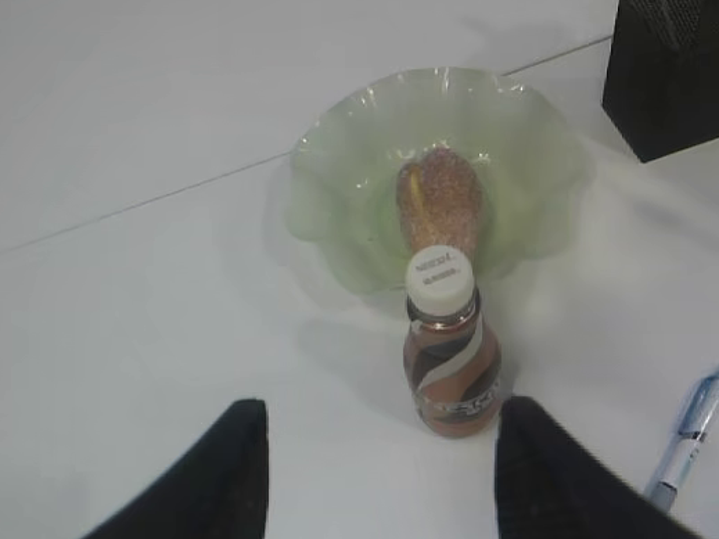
**Question:** Work out how far the spot at pixel (255, 342) is from the camera's viewpoint. (in inches) A rough figure will do. Digits only.
**Answer:** 20

**Question:** How far back from the lens is the coffee bottle at (450, 367) in inches? A rough figure will do. Digits only.
**Answer:** 14

**Question:** Determine the additional camera distance of the spot at pixel (94, 158) over the spot at pixel (101, 446). (in inches) A rough figure will do. Digits only.
**Answer:** 6

**Question:** depth from camera for the spot at pixel (43, 262)
(in inches) A rough figure will do. Digits only.
**Answer:** 23

**Question:** Give me the range from the camera to the spot at pixel (280, 299). (in inches) A rough figure will do. Digits only.
**Answer:** 21

